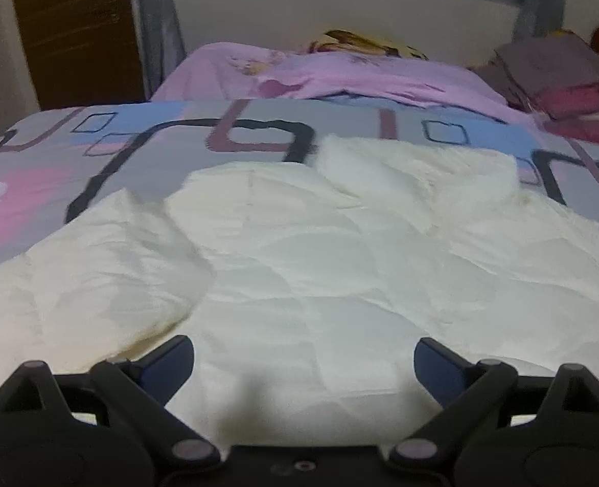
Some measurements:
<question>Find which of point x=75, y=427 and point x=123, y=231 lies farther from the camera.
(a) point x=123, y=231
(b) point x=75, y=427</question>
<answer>(a) point x=123, y=231</answer>
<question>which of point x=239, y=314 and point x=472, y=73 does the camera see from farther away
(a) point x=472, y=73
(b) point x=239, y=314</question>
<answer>(a) point x=472, y=73</answer>
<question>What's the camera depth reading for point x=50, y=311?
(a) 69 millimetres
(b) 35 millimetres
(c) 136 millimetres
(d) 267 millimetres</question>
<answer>(d) 267 millimetres</answer>
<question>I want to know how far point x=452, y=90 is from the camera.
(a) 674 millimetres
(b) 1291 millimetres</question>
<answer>(a) 674 millimetres</answer>
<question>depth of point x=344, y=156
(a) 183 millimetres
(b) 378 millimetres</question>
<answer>(b) 378 millimetres</answer>
